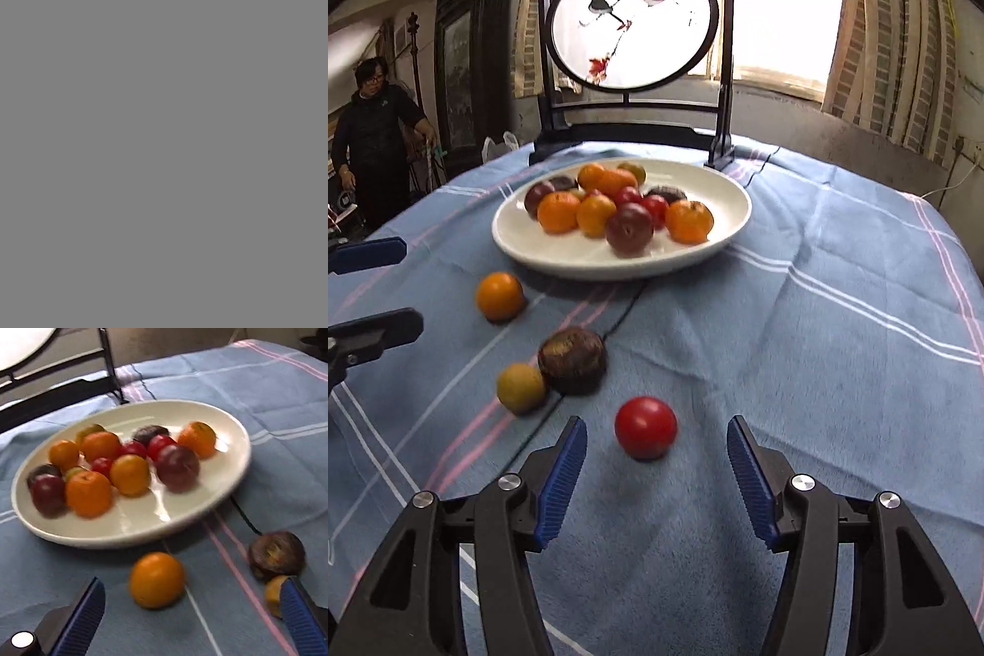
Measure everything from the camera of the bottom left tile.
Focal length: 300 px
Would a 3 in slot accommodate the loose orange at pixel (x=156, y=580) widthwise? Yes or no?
Yes
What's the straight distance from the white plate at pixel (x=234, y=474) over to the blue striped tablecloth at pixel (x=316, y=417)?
21.6 cm or so.
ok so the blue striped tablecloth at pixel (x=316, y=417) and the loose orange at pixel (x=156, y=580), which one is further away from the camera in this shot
Probably the blue striped tablecloth.
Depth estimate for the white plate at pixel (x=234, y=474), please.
Its depth is about 25.0 cm.
